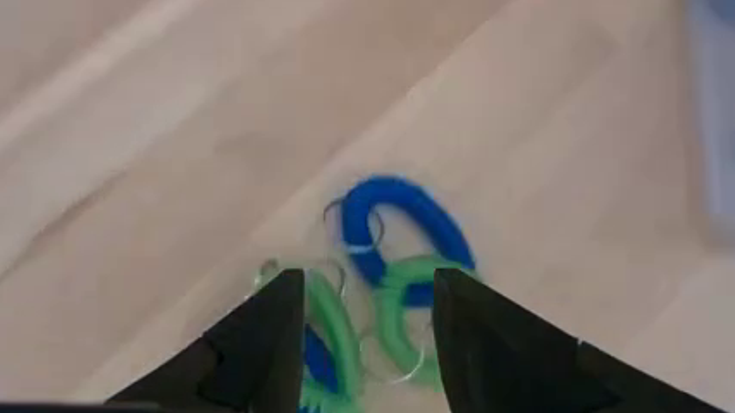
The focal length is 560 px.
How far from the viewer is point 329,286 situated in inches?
8.35

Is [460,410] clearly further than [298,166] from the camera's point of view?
No

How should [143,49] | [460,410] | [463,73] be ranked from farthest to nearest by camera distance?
[463,73] > [143,49] > [460,410]

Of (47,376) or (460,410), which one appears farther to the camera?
(47,376)

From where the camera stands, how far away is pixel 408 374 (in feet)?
0.713

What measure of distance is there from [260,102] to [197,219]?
5.3 cm

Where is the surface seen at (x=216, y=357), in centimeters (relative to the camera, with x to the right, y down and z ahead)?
(-1.9, 1.9, 6.7)

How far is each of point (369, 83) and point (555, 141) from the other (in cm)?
8.5

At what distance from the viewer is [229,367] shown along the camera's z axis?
6.6 cm

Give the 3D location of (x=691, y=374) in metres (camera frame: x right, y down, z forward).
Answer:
(0.136, 0.071, 0.254)

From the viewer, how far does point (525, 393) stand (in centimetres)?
7.0

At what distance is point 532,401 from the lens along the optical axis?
0.069 metres

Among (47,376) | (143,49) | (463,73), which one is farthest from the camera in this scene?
(463,73)

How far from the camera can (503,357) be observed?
0.248 ft

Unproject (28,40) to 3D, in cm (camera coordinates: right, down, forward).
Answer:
(-12.9, -6.3, 19.6)

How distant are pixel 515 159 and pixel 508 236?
0.033 meters

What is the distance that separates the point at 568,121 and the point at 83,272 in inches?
8.23

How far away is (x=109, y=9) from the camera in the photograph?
0.675 ft

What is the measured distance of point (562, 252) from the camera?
24.5 centimetres

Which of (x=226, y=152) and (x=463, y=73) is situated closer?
(x=226, y=152)

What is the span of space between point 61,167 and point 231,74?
7.4 centimetres

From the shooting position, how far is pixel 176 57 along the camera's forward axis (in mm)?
211

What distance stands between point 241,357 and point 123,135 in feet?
0.523
